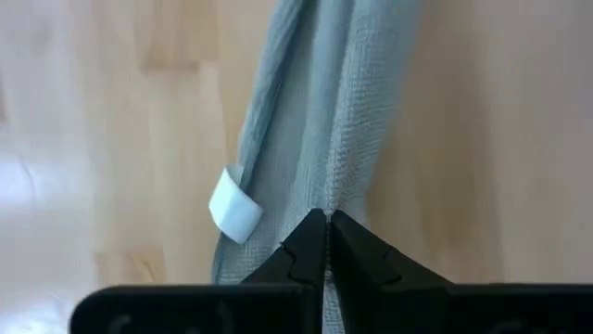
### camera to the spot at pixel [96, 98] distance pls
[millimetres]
176 mm.

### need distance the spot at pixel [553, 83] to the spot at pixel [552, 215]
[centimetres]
6.3 cm.

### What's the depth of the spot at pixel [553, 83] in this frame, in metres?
0.140 m.

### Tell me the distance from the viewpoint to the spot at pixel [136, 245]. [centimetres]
17.9 cm.

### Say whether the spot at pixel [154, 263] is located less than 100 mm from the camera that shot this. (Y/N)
N.

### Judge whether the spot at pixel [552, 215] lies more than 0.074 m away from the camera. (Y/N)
Y.

